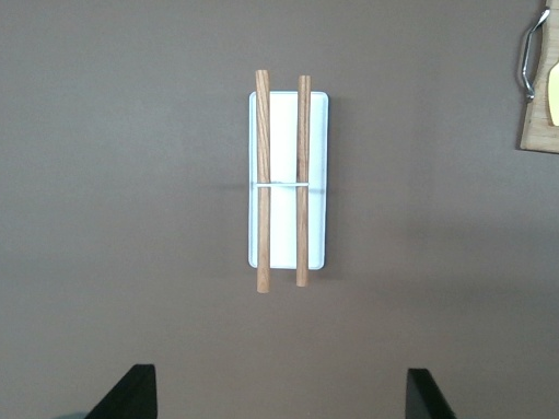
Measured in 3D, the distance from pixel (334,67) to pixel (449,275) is 0.326 m.
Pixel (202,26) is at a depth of 0.587 m.
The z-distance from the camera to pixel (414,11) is 0.555 m.
